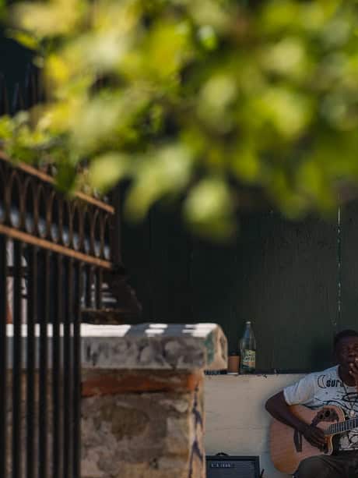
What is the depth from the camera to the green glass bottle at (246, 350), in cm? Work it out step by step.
Opposite edges: (247, 320), (247, 373)
True size parallel to the image plane ~ 35.9 cm
Apparent size = 373 - 320 = 53 px
Focal length ~ 2410 px
Depth = focal length * true size / apparent size = 2410 * 35.9 / 53 = 1632.4 cm
